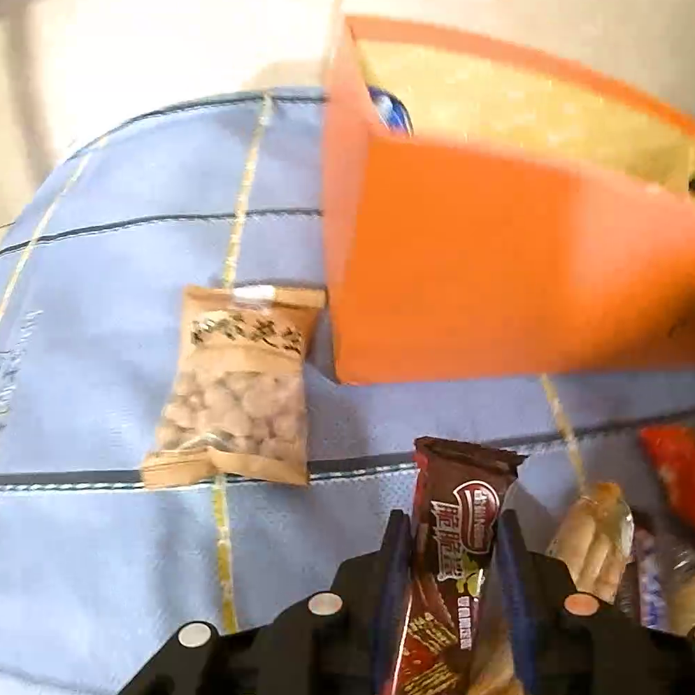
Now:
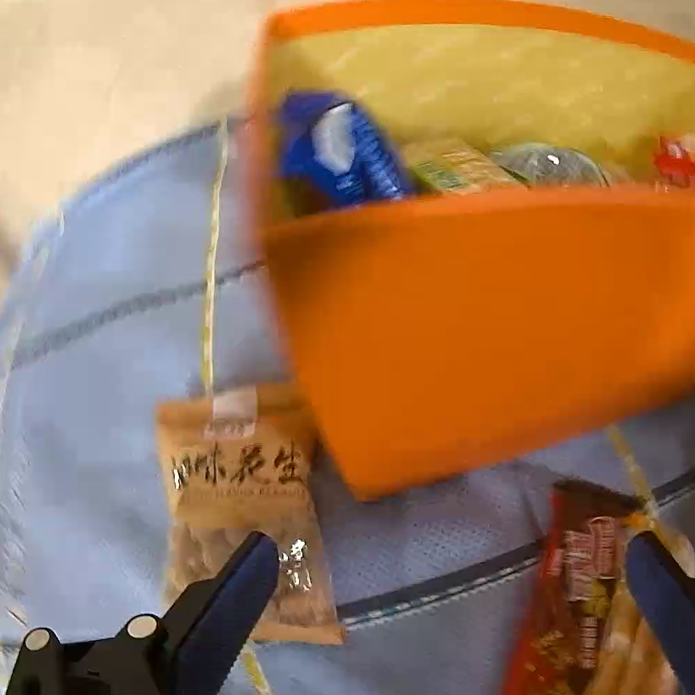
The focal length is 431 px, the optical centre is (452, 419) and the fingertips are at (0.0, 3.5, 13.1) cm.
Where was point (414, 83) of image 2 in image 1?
[438, 99]
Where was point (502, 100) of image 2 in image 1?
[503, 127]
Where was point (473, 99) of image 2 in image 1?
[480, 122]
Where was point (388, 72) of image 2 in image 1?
[421, 84]
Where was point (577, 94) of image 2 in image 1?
[565, 134]
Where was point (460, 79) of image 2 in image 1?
[474, 103]
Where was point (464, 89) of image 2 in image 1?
[475, 113]
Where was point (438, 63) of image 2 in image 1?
[461, 86]
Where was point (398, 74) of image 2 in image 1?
[428, 88]
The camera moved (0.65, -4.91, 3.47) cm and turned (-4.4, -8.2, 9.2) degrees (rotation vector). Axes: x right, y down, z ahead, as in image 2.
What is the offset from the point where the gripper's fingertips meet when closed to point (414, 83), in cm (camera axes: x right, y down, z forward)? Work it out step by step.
In image 1: (438, 99)
Lens distortion: too large to triangulate
Estimated depth ≈ 17.4 cm
Right of the camera ≈ -1.9 cm
Down from the camera ≈ -17.6 cm
From the fingertips = (right, down, depth) - fingertips = (-1.9, -17.6, 17.4) - (0.0, 3.5, 13.1) = (-1.9, -21.1, 4.3) cm
Between the fingers? no
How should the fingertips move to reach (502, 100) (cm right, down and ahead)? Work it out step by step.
In image 1: (503, 127)
Lens distortion: too large to triangulate
Estimated depth ≈ 19.6 cm
Right of the camera ≈ 2.9 cm
Down from the camera ≈ -18.4 cm
From the fingertips = (right, down, depth) - fingertips = (2.9, -18.4, 19.6) - (0.0, 3.5, 13.1) = (2.9, -21.9, 6.5) cm
Between the fingers? no
